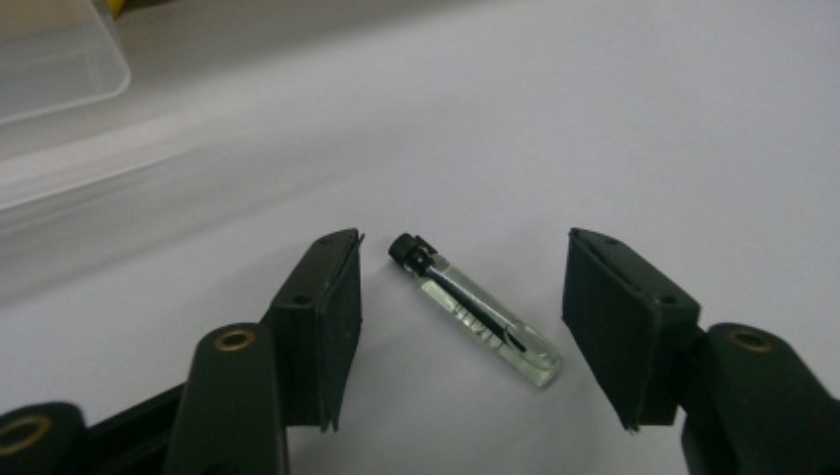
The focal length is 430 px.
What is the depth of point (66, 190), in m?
0.123
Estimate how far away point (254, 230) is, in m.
0.122
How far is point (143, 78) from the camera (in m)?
0.147
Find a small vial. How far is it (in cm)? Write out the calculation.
Location: (492, 321)
Edge pixels: (393, 243), (555, 374)
Size in pixels = √((555 − 393)² + (374 − 243)²) = 208 px
True size ≈ 5.3 cm
Distance from the camera = focal length × true size / size in pixels = 430 × 5.3 / 208 = 11.0 cm
